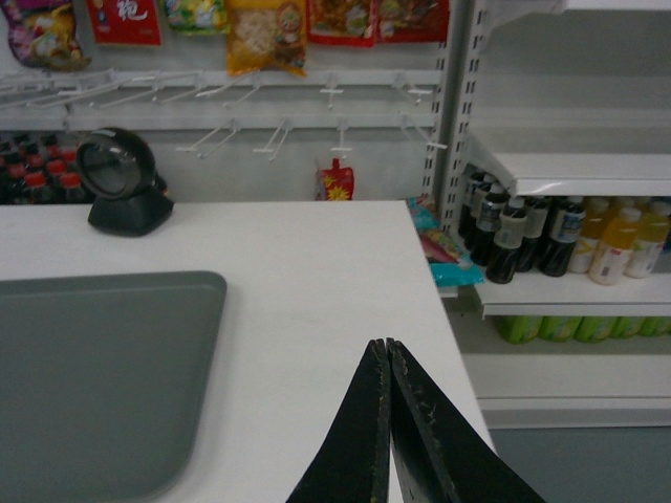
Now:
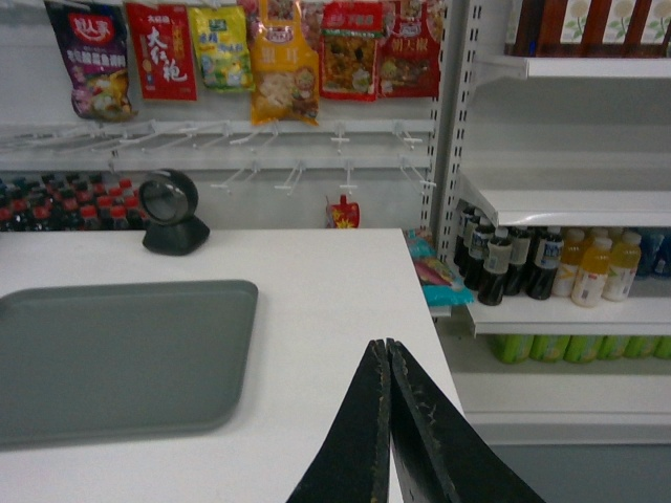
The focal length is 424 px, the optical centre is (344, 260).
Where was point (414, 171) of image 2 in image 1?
[418, 131]
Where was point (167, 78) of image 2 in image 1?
[123, 16]
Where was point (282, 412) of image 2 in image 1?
[253, 466]
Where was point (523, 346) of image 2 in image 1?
[532, 325]
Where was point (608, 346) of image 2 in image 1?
[623, 325]
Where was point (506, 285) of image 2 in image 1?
[518, 260]
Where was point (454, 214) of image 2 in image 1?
[460, 180]
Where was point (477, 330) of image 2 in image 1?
[485, 312]
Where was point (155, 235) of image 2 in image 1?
[103, 211]
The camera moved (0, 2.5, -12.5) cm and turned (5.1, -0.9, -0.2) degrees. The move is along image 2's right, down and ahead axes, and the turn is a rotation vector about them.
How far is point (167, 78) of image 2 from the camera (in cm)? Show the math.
Same point in image 1: (123, 16)
Lens distortion: small
With the camera's turn undone = (123, 16) rotated by (-5.1, 0.9, 0.2) degrees = (142, 65)
Parallax in x = 142 - 167 = -25 px
Pixels from centre = 142 - 344 = -202 px
Depth = (focal length * move right - pixels from centre * move ahead) / parallax = (424 * 0 - (-202) * (-12.5)) / (-25) = (0 - 2525) / (-25) = -2525 / (-25) = 101.0 cm
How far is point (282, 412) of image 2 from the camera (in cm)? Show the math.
Same point in image 1: (253, 466)
Lens distortion: small
With the camera's turn undone = (253, 466) rotated by (-5.1, 0.9, 0.2) degrees = (255, 514)
Parallax in y = 514 - 412 = 102 px
Pixels from centre = 514 - 260 = 254 px
Depth = (focal length * move down - pixels from centre * move ahead) / parallax = (424 * 2.5 - 254 * (-12.5)) / 102 = (1060 - (-3175)) / 102 = 4235 / 102 = 41.5 cm
